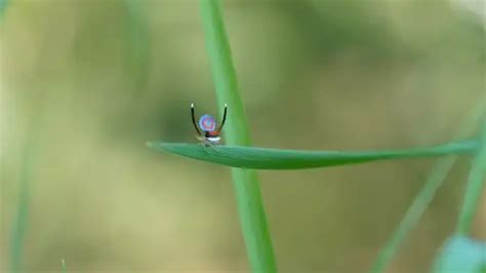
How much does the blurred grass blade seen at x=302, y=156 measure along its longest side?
4.1 cm
